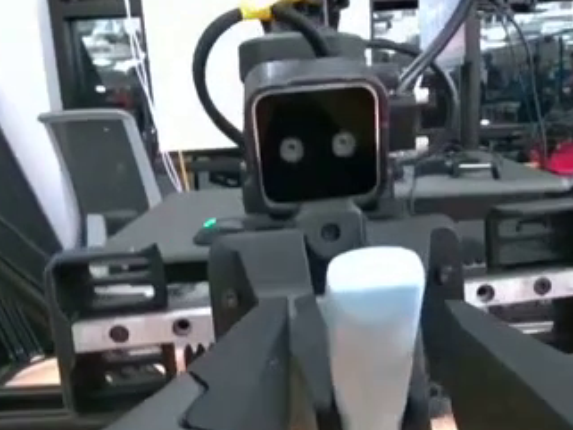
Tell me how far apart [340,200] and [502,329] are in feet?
0.391

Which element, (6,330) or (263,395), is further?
(6,330)

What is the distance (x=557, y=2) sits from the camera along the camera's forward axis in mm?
3271

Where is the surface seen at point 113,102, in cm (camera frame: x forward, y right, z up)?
(354.9, -103.3, 67.7)

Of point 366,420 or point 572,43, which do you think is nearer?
point 366,420

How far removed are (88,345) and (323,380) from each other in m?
0.103

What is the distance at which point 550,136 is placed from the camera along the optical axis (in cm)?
254.8

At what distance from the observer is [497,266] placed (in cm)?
19.9

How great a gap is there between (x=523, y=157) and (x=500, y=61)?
982 mm

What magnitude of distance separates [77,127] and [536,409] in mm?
2215

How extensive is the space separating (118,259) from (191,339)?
38 millimetres

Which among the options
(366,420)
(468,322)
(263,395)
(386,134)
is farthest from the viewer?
(386,134)

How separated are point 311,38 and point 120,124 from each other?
1.841 meters

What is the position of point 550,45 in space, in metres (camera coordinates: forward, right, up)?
(3.314, 1.573, 1.009)

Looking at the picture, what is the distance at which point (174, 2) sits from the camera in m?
2.947

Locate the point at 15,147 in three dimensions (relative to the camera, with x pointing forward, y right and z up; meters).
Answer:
(3.264, -1.481, 0.372)

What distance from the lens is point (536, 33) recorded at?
3325 millimetres

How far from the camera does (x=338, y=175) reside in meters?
0.205

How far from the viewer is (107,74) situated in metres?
3.539

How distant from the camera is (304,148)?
0.200 metres

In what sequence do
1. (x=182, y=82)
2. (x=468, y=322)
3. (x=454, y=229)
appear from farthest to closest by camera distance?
(x=182, y=82) > (x=454, y=229) > (x=468, y=322)

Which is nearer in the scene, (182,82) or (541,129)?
(541,129)

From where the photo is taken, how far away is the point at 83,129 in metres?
2.104
